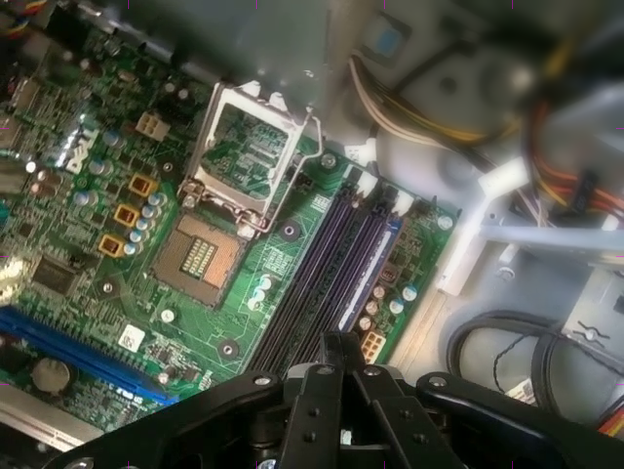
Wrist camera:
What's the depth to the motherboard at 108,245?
The depth at the motherboard at 108,245 is 20.6 centimeters.
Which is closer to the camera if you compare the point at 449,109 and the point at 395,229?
Of the point at 449,109 and the point at 395,229, the lower depth value goes to the point at 395,229.
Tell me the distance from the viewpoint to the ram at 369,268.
The distance between the lens and the ram at 369,268 is 19.2 centimeters.
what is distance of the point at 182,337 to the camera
In camera coordinates, the point at 182,337 has a depth of 21.5 centimeters.
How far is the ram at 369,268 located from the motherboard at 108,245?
Between the ram at 369,268 and the motherboard at 108,245, the distance is 14.0 centimeters.
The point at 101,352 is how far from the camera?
From the lens, the point at 101,352 is about 21.3 centimeters away.
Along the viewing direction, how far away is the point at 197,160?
Relative to the camera, the point at 197,160 sits at a depth of 19.7 centimeters.
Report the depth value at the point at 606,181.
From the viewpoint of this photo, the point at 606,181 is 18.9 centimeters away.
